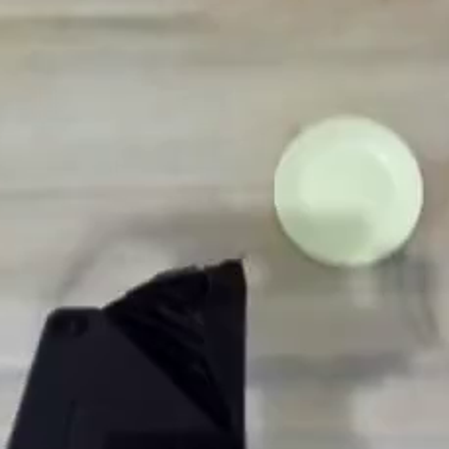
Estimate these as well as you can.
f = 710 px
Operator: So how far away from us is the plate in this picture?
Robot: 55.6 cm
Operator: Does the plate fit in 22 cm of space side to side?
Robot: yes
